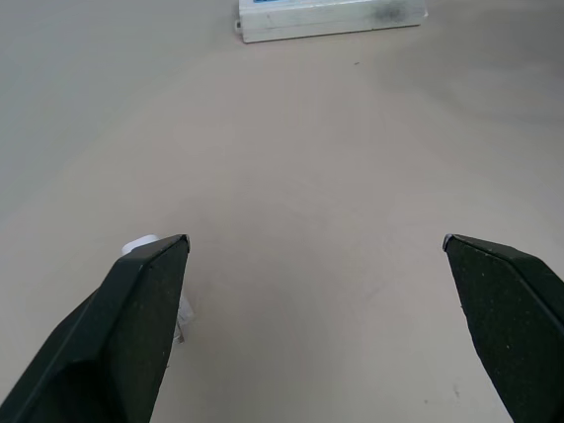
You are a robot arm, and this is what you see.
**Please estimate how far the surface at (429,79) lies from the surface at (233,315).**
approx. 235 mm

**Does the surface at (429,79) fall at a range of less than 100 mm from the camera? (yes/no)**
no

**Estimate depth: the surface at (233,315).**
approx. 220 mm

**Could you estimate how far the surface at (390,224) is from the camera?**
approx. 245 mm

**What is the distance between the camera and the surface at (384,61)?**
approx. 323 mm

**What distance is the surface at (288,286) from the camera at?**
approx. 228 mm

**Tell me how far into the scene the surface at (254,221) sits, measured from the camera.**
approx. 252 mm

